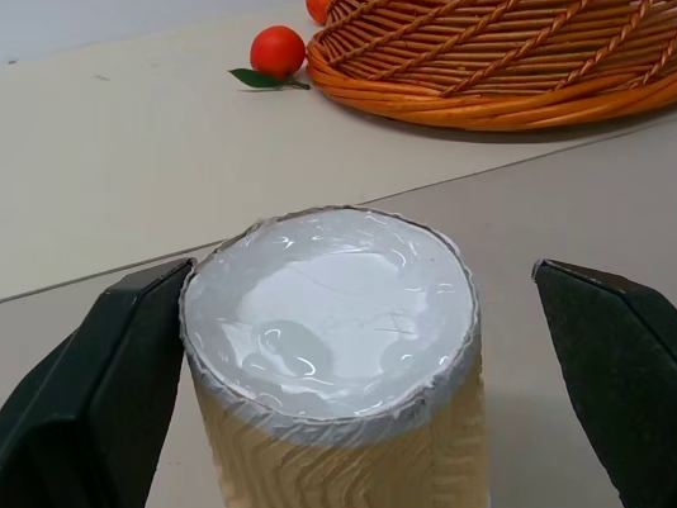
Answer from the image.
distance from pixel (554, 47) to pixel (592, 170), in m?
0.067
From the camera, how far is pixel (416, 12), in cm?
27.5
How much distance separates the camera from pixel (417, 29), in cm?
27.5
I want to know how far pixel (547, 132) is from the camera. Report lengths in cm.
26.9
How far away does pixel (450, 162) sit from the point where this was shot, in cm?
25.7
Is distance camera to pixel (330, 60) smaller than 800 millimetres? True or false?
true
